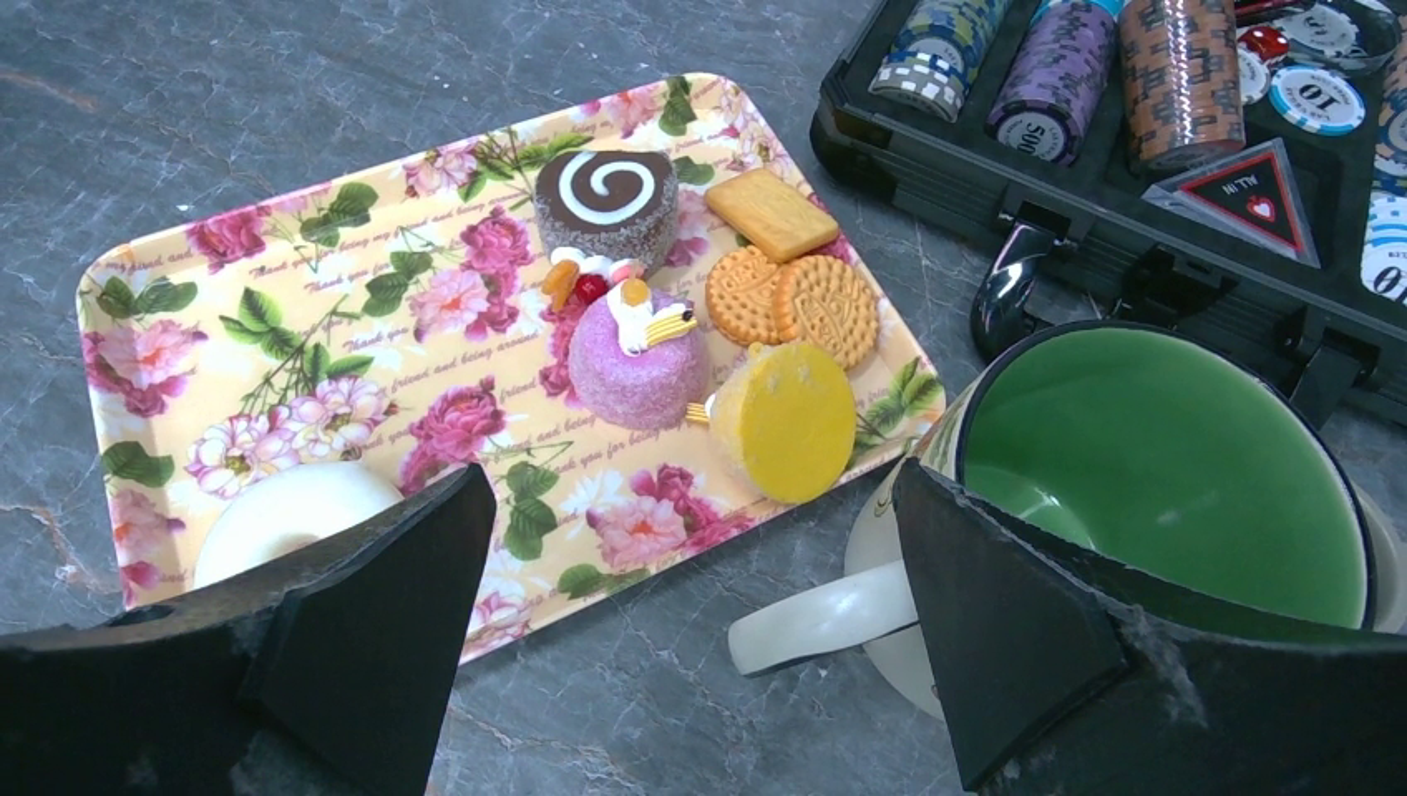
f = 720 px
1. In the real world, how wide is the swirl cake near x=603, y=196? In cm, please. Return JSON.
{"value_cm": 5.5}
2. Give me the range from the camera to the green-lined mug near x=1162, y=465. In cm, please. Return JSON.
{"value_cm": 21.9}
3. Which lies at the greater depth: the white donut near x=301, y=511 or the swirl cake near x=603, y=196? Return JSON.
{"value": "swirl cake"}
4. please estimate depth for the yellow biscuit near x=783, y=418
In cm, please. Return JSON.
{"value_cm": 24.7}
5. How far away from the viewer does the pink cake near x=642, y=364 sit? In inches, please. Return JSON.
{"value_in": 10.3}
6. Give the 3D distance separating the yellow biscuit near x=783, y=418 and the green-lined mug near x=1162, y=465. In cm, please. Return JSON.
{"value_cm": 11.8}
